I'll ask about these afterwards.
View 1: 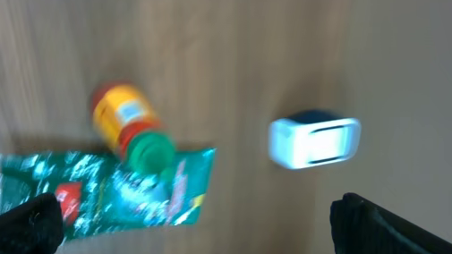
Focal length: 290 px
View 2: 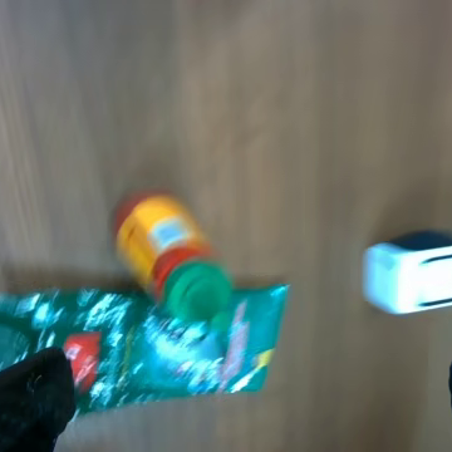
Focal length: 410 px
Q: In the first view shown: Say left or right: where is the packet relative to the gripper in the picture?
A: left
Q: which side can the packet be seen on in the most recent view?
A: left
